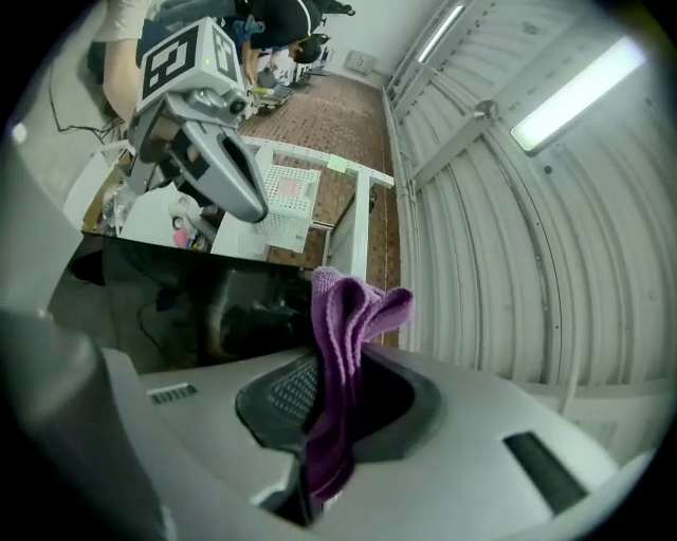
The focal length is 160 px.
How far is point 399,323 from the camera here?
100 millimetres

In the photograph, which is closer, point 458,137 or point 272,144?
point 272,144

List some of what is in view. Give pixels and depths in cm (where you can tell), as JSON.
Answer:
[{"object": "dark screen", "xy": [200, 308]}, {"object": "purple cloth", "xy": [345, 348], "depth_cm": 8.6}]

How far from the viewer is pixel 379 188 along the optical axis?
1553 mm

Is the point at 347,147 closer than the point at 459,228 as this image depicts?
No

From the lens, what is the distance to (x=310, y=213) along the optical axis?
1.676 feet

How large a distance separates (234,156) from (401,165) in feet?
6.50

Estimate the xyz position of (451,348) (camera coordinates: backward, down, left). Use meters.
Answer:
(-1.055, 0.654, -0.860)

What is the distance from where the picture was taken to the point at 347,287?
0.10 meters

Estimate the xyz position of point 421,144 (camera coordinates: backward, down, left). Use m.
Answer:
(-1.809, -1.747, -1.108)

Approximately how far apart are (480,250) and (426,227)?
27.82 inches

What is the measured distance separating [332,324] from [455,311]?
55.22 inches

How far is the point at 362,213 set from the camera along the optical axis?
1.874ft

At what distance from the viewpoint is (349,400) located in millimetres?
75

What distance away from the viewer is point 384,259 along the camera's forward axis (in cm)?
132.1

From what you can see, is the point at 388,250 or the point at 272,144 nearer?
the point at 272,144

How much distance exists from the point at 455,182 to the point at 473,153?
13.11 inches

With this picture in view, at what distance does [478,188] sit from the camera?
102.1 centimetres
